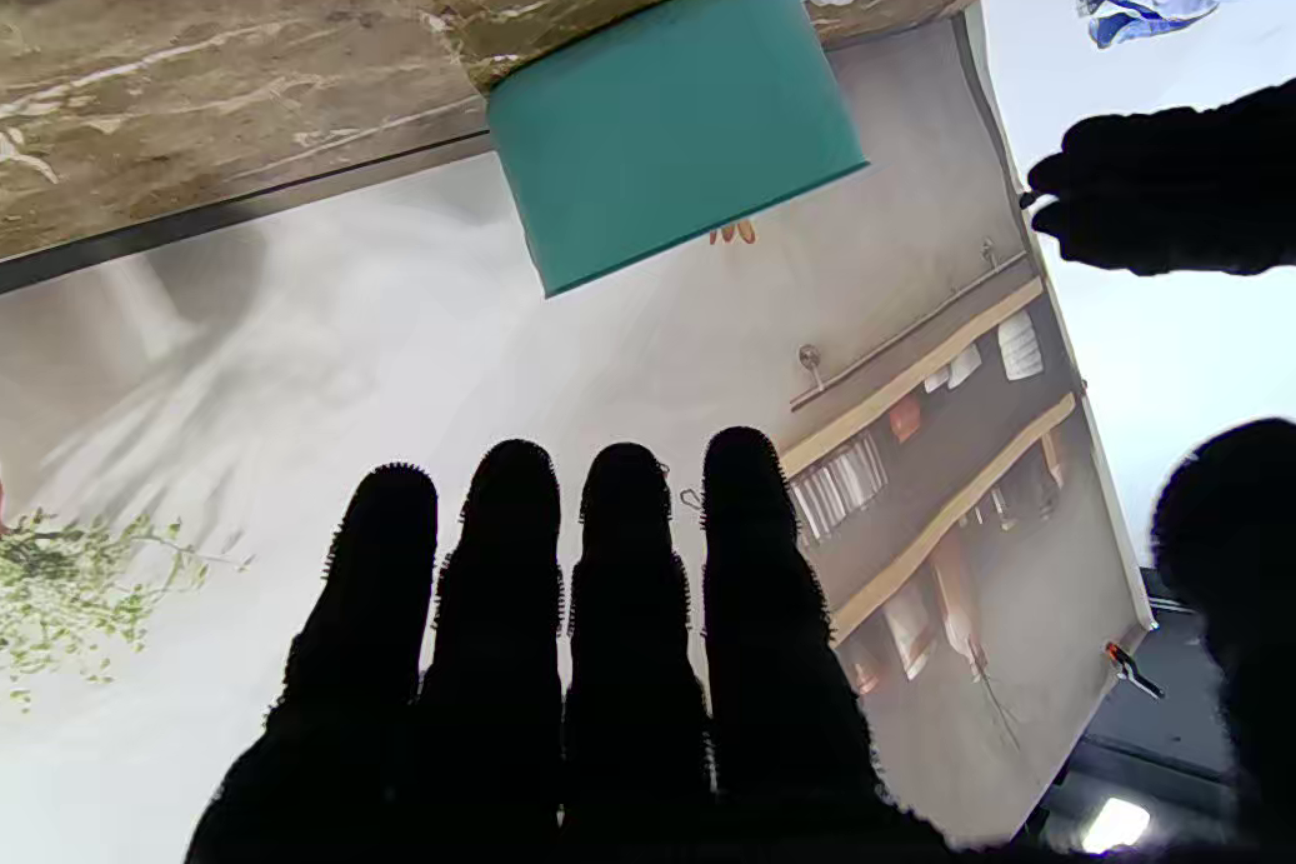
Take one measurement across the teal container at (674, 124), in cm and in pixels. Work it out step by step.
Real size ~ 14.2 cm
Opposite edges: (622, 21), (708, 229)
Size in the image = sqrt((708 - 622)**2 + (229 - 21)**2) = 225 px
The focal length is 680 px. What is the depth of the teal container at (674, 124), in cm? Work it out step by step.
Distance from the camera = focal length * real size / size in the image = 680 * 14.2 / 225 = 42.9 cm
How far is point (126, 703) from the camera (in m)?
0.50
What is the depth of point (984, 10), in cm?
105.0
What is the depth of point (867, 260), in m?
0.89
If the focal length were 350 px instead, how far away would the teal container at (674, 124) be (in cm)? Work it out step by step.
Distance from the camera = focal length * real size / size in the image = 350 * 14.2 / 225 = 22.1 cm
